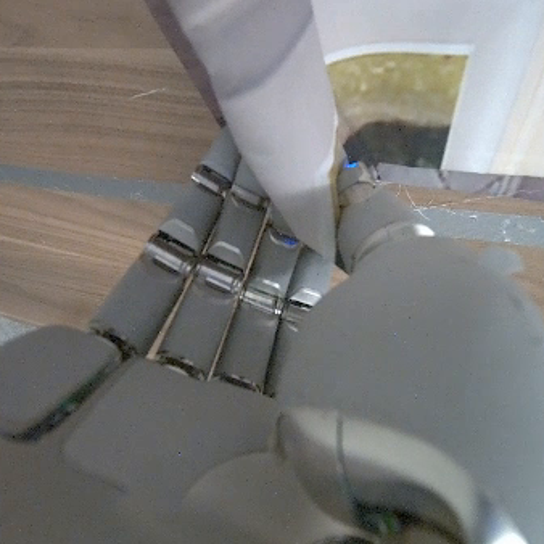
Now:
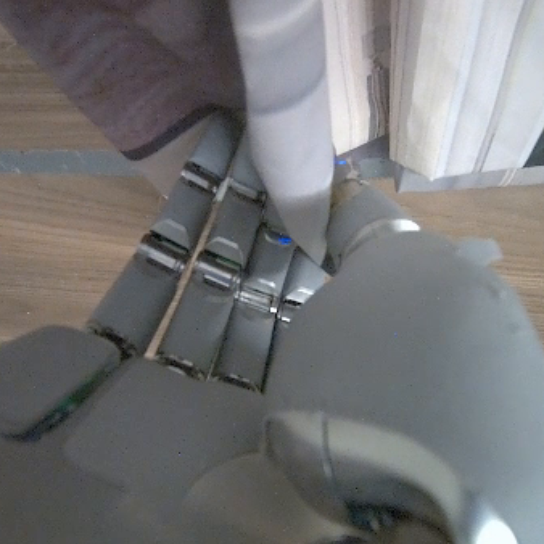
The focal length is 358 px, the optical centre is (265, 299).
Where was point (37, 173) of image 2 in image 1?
hidden
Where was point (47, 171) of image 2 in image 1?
hidden
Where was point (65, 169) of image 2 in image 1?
hidden
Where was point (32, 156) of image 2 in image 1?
hidden
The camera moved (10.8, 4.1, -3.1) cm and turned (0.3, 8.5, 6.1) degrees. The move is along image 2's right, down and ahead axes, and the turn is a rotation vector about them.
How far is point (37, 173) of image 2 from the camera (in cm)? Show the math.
In image 1: hidden, so can't triangulate
Depth by eye ≈ 29.6 cm
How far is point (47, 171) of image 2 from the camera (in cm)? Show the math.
In image 1: hidden, so can't triangulate
Depth by eye ≈ 29.3 cm
